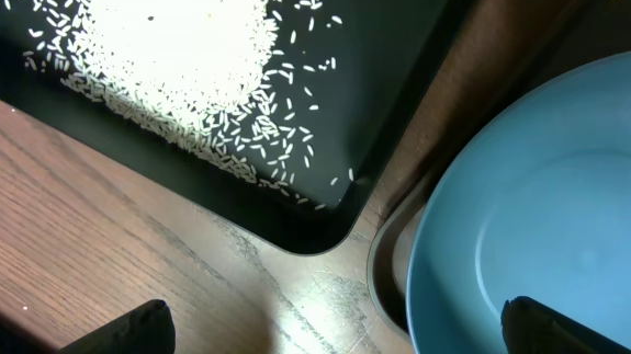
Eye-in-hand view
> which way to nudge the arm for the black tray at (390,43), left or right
right
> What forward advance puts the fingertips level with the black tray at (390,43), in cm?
12.9
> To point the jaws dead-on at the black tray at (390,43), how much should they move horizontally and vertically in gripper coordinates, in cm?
right: 2.9, up: 6.1
